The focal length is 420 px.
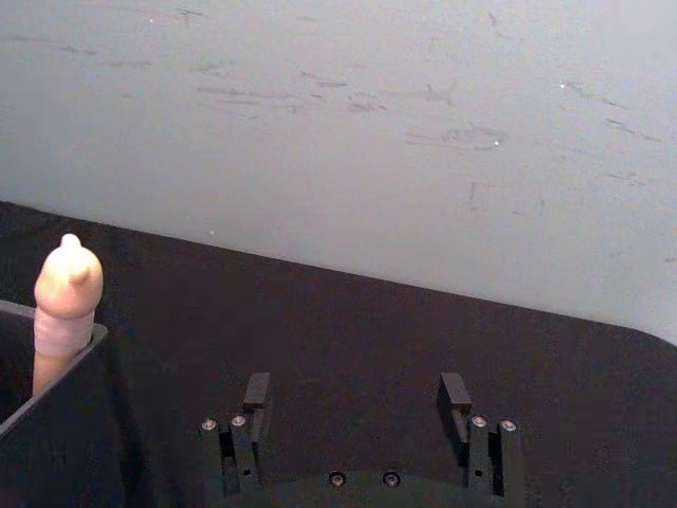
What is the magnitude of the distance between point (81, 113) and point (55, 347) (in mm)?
369

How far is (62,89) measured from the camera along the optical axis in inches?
15.77

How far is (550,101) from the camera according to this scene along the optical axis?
331mm

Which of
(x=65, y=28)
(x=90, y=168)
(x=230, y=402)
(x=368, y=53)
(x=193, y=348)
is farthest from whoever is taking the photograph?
(x=90, y=168)

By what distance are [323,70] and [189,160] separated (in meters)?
0.160

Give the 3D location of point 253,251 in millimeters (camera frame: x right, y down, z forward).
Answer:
(-89, -3, 447)

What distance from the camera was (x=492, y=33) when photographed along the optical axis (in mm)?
317

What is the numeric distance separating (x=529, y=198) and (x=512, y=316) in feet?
0.365

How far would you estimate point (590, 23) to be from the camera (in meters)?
0.304

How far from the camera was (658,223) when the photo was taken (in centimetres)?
36.1

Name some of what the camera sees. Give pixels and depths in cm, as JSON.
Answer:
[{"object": "spoon handle", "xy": [65, 307], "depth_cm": 11.8}]

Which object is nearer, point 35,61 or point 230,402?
point 230,402

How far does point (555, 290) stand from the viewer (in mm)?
407

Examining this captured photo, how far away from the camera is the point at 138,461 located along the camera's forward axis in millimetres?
233

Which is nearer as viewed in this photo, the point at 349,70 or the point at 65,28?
the point at 349,70

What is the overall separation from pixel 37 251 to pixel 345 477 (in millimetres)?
413

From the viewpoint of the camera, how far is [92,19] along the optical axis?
0.365 metres

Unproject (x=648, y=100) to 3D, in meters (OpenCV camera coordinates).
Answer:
(0.242, -0.120, 0.319)
